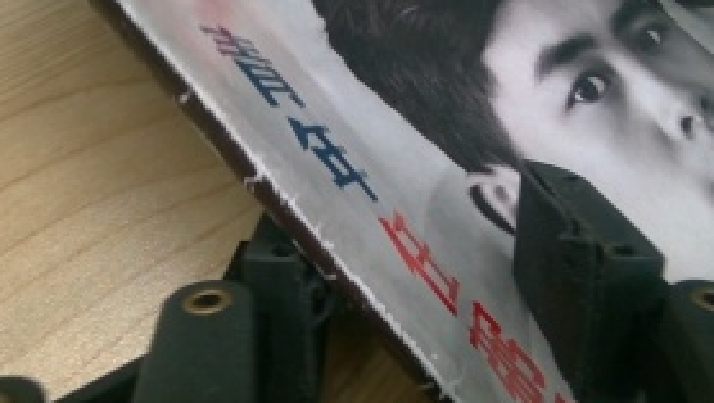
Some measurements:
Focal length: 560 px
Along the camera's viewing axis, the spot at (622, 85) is 13 cm out.
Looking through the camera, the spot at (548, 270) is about 8 cm away.
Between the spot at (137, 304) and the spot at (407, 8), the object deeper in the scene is the spot at (407, 8).
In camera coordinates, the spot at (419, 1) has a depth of 13 cm.
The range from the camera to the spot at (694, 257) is 11 cm.
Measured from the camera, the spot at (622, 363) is 7 cm away.
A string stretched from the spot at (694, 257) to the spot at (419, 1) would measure 8 cm.
